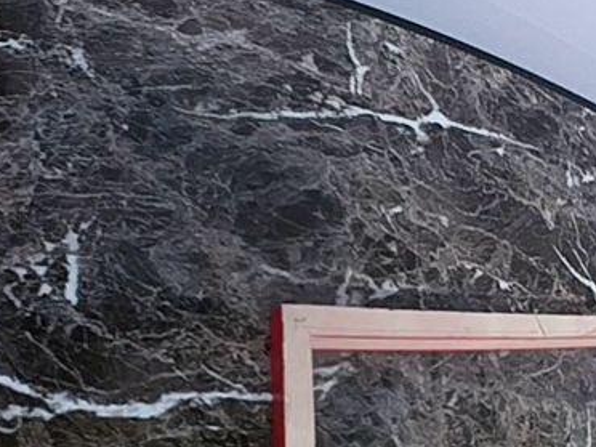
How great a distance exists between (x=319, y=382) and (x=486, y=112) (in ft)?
0.851

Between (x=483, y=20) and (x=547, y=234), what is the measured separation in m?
0.197

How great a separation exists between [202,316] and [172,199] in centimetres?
6.8

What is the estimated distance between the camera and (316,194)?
332 mm

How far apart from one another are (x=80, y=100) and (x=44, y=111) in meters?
0.023

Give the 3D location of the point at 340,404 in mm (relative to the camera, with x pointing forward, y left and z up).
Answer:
(285, -23, -97)

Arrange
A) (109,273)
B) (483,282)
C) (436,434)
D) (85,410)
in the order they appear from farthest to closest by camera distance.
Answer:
(483,282) → (436,434) → (109,273) → (85,410)

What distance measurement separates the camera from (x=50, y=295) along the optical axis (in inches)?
10.01

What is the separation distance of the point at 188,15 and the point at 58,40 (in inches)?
3.56

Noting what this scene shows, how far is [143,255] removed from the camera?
280 mm

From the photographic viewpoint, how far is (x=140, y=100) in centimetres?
31.6

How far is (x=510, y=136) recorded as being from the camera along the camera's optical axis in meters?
0.419

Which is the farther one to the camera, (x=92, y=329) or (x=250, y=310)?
(x=250, y=310)

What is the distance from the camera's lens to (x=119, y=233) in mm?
280

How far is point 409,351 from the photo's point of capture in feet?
1.010

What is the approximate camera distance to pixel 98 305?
261mm

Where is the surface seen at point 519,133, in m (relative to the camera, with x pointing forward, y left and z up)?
(0.426, -0.183, 0.075)

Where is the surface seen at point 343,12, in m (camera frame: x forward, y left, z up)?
(0.408, -0.036, 0.165)

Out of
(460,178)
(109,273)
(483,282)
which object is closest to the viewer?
(109,273)

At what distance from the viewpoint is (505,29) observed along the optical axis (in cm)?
45.1

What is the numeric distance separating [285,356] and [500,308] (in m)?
0.167

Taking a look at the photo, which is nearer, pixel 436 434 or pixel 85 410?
pixel 85 410

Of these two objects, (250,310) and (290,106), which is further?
(290,106)
